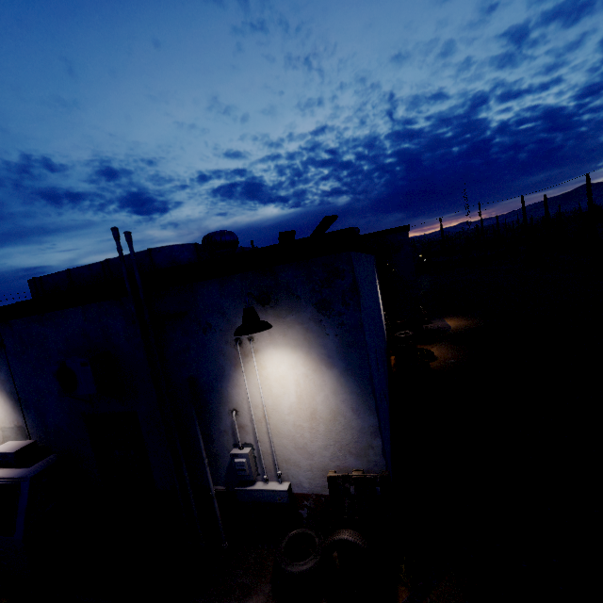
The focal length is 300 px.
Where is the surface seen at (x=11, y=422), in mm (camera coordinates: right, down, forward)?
(-5417, 2263, 5637)

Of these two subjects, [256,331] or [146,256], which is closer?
[256,331]

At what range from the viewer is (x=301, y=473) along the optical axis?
165 inches

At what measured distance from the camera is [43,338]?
201 inches

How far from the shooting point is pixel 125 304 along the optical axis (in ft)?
15.0

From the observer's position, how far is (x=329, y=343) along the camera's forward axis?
12.5 ft

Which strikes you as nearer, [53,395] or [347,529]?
[347,529]

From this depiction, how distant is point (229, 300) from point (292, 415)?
5.84 ft

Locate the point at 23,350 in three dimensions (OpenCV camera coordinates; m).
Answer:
(-4.88, 0.85, 5.28)

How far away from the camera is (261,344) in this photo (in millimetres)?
4062

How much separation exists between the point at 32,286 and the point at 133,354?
3727mm

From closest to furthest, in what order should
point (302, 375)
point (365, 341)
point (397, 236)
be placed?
point (365, 341) < point (302, 375) < point (397, 236)

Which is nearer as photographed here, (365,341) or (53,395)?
(365,341)

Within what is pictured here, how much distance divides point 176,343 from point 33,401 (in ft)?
11.0

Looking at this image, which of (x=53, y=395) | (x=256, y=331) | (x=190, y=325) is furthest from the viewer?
(x=53, y=395)

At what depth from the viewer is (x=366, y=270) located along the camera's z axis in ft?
19.4

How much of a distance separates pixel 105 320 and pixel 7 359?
2422 millimetres

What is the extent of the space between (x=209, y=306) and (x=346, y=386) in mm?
2134

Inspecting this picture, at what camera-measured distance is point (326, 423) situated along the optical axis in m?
3.98

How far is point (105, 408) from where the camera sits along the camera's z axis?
4.96 m

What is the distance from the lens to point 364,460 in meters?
3.91

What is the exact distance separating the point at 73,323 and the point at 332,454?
14.9ft

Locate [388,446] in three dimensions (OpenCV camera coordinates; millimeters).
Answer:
(1303, 2162, 4508)
